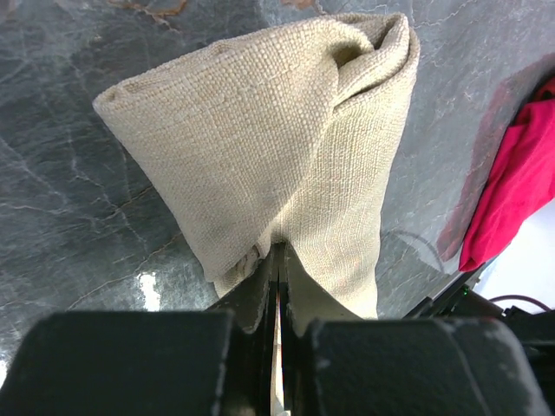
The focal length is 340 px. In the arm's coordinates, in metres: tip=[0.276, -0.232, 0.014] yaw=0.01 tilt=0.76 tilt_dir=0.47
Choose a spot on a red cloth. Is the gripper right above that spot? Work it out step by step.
Red cloth: pixel (519, 188)
Where the gripper would land: (265, 241)
Offset right in the picture ≈ 0.342 m
Offset up in the picture ≈ -0.089 m (as if seen from straight overhead; perspective puts the point's pixel above the landing spot)
Picture right, in the arm's axes = (cos(yaw), sin(yaw)) = (cos(0.01), sin(0.01)) = (1.000, 0.010)
Picture up, in the arm's axes = (-sin(yaw), cos(yaw)) = (-0.010, 1.000)
Move = offset right * picture right + offset up * picture up = 0.342 * (1.000, 0.010) + (-0.089) * (-0.010, 1.000) = (0.343, -0.086) m
Goal = tip + move = (0.276, -0.232) + (0.343, -0.086) = (0.619, -0.318) m
Distance to move = sqrt(0.343^2 + (-0.086)^2) = 0.354 m
Lined up (within 0.02 m)? 0.354 >= 0.02, so no
